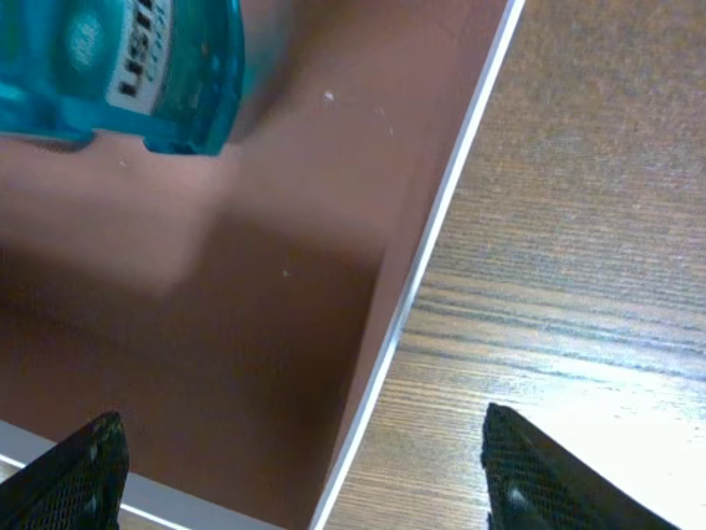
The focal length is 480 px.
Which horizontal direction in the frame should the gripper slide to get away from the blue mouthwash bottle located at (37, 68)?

right

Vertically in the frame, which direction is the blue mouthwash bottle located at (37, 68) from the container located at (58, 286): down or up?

up

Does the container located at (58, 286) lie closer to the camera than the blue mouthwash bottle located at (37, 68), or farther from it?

farther

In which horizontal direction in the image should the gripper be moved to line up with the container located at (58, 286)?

left

